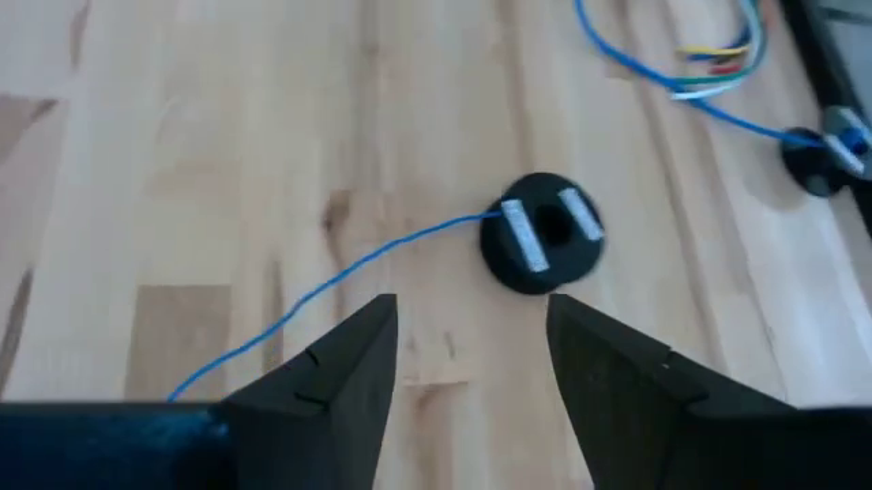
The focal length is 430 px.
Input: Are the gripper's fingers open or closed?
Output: open
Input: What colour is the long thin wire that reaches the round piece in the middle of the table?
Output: blue
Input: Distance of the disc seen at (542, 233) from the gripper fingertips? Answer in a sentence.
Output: Right now, the disc seen at (542, 233) is 17.0 centimetres from the gripper tips.
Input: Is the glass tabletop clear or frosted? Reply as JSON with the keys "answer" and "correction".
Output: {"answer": null, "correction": "The tabletop isn't glass; it looks like light-coloured wood."}
